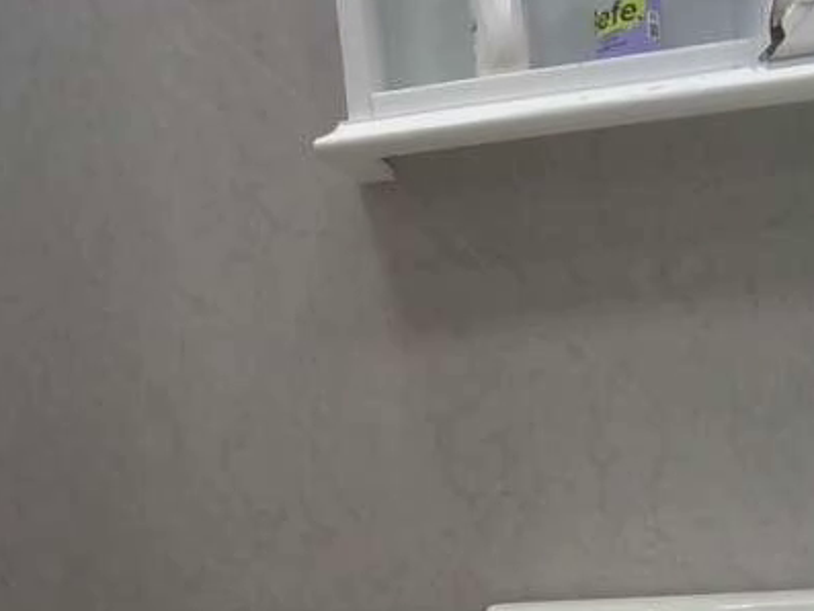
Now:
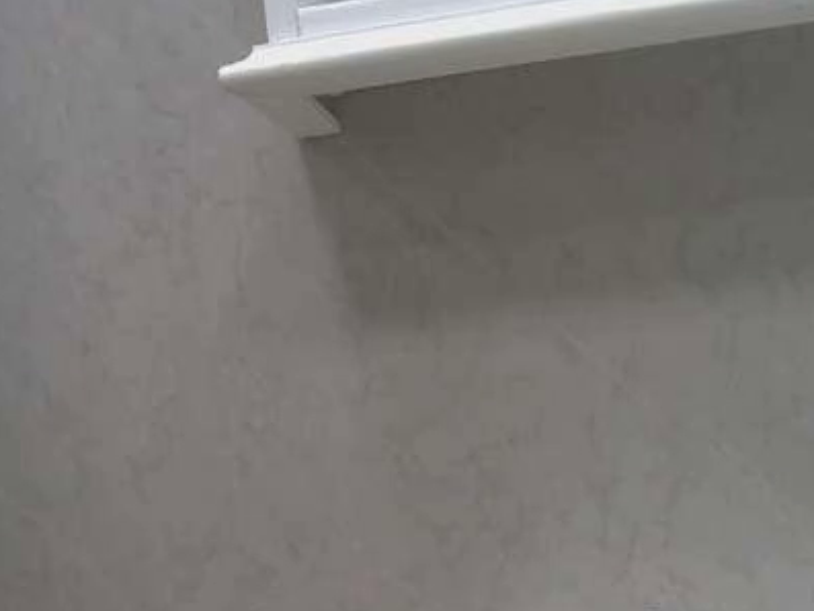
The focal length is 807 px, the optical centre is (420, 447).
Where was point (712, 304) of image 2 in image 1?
[689, 315]
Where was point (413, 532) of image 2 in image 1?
[449, 498]
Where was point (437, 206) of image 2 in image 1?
[471, 237]
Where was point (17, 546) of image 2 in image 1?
[121, 512]
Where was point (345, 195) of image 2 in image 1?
[397, 228]
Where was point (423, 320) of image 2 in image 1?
[459, 328]
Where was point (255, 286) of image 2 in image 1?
[323, 300]
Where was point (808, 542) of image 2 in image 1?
[767, 505]
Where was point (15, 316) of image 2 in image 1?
[126, 324]
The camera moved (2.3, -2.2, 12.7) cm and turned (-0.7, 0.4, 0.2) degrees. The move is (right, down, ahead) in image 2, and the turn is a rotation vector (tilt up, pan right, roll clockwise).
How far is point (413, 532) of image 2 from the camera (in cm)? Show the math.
Same point in image 1: (449, 498)
Lens distortion: small
With the camera's turn undone = (449, 498) rotated by (0.7, -0.4, -0.2) degrees = (444, 488)
Disparity in y = 488 − 532 = -44 px
Pixels from centre = 488 − 447 = 41 px
Depth = (focal length × move down − pixels from centre × move ahead) ÷ disparity = (807 × (-2.2) − 41 × 12.7) ÷ (-44) = (-1775.4 − 520.7) ÷ (-44) = -2296.1 ÷ (-44) = 52.2 cm
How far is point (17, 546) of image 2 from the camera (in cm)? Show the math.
Same point in image 1: (121, 512)
Lens distortion: small
With the camera's turn undone = (121, 512) rotated by (0.7, -0.4, -0.2) degrees = (115, 503)
Disparity in x = 115 − 17 = 98 px
Pixels from centre = 115 − 420 = -305 px
Depth = (focal length × move right − pixels from centre × move ahead) ÷ disparity = (807 × 2.3 − (-305) × 12.7) ÷ 98 = (1856.1 − (-3873.5)) ÷ 98 = 5729.6 ÷ 98 = 58.5 cm
